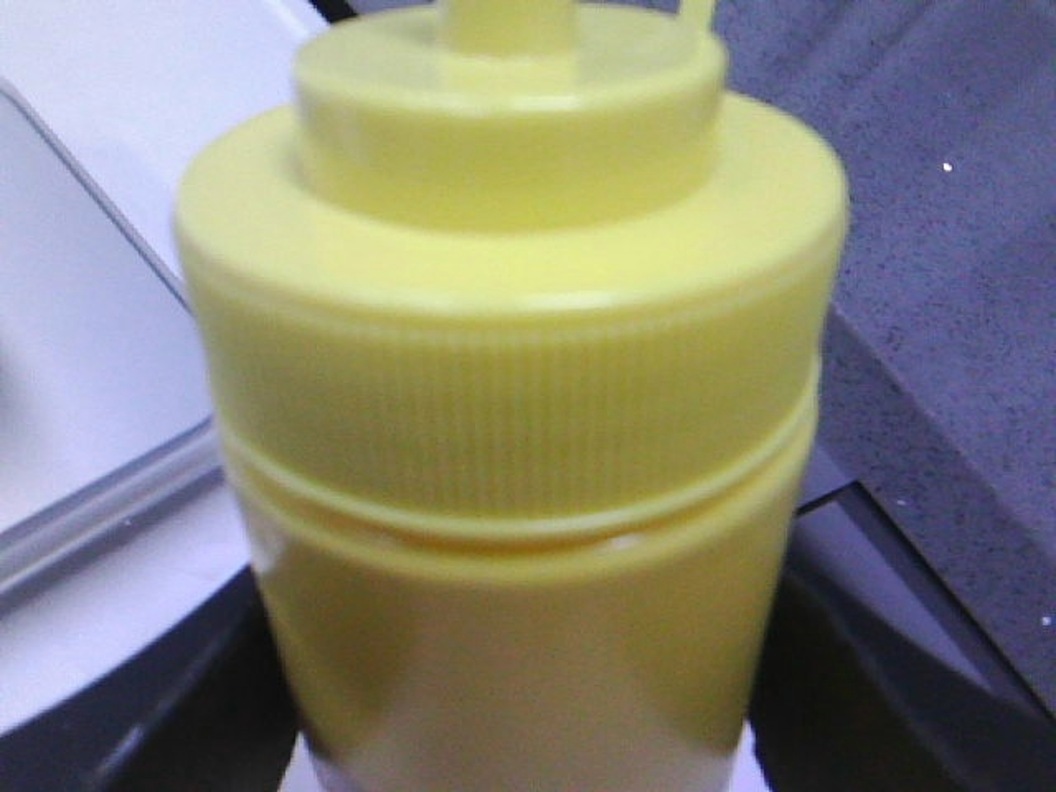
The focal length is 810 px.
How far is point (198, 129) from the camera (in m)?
0.305
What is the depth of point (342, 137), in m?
0.064
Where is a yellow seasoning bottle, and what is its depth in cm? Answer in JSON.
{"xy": [512, 276], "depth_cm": 5.8}
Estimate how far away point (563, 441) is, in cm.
6.0
